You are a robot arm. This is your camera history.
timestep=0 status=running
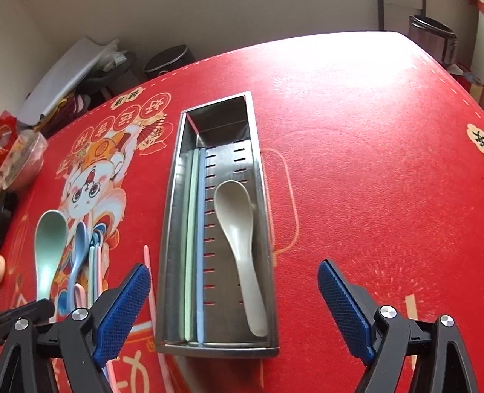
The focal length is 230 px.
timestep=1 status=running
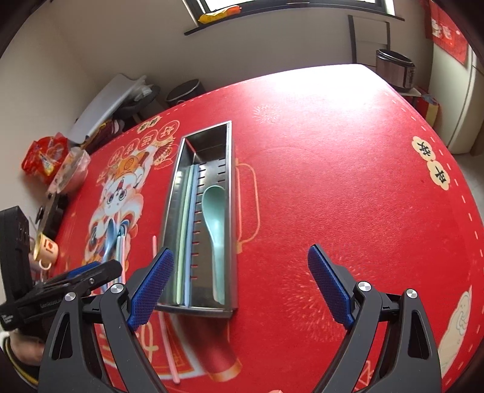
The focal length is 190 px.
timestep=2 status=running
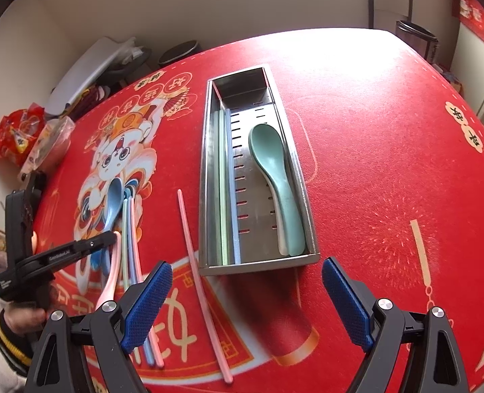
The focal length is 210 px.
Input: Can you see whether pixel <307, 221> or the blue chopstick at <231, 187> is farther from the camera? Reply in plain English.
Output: Of the pair pixel <307, 221> and the blue chopstick at <231, 187>, the one farther out is the blue chopstick at <231, 187>.
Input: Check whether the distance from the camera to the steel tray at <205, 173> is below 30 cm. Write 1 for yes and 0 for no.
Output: 1
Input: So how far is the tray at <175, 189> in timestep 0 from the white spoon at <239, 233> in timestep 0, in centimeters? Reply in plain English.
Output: The segment joining the tray at <175, 189> in timestep 0 and the white spoon at <239, 233> in timestep 0 has a length of 8.0 cm.
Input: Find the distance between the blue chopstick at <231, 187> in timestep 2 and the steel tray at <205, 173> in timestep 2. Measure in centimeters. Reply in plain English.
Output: The segment joining the blue chopstick at <231, 187> in timestep 2 and the steel tray at <205, 173> in timestep 2 has a length of 3.8 cm.
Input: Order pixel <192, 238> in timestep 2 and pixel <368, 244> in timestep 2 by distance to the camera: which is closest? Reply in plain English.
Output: For pixel <192, 238> in timestep 2 versus pixel <368, 244> in timestep 2, closer to the camera is pixel <368, 244> in timestep 2.
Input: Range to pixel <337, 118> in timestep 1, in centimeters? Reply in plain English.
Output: The camera sees pixel <337, 118> in timestep 1 at a depth of 27.8 cm.
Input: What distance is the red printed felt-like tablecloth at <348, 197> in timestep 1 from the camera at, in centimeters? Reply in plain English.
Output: The range from the camera to the red printed felt-like tablecloth at <348, 197> in timestep 1 is 20.7 cm.
